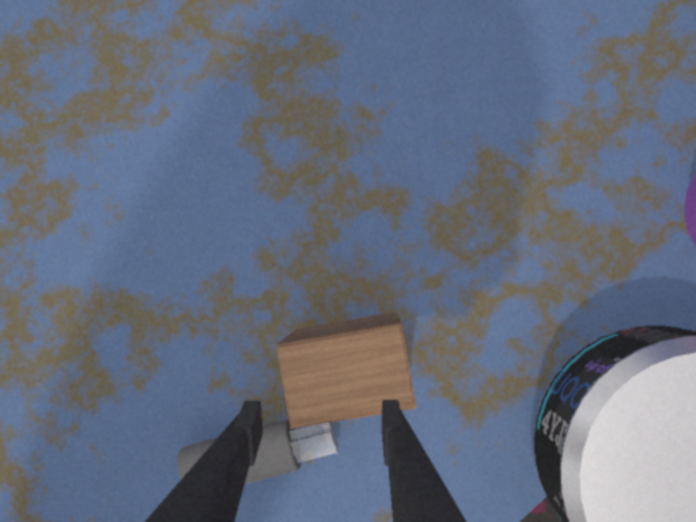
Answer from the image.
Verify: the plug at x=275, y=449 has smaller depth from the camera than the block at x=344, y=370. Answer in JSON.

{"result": false}

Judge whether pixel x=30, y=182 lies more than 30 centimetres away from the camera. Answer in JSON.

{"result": false}

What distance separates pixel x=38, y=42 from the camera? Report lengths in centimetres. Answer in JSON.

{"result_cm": 19.4}

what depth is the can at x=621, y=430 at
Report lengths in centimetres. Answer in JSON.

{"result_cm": 14.5}

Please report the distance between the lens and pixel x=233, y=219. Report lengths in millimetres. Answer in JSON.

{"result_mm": 189}

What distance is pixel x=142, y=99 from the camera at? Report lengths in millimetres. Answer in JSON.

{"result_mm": 191}

